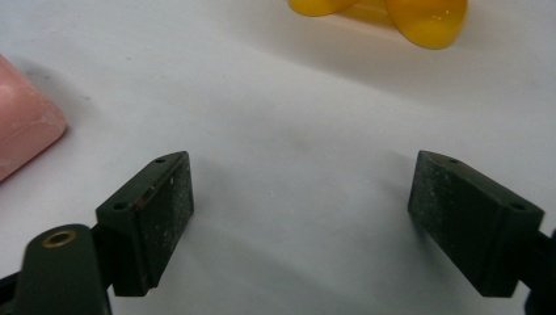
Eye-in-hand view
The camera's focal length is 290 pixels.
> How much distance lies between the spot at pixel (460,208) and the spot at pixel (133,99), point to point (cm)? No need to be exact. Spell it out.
thirteen centimetres
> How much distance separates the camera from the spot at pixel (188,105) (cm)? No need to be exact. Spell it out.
twelve centimetres
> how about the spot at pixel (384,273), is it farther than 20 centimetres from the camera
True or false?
false
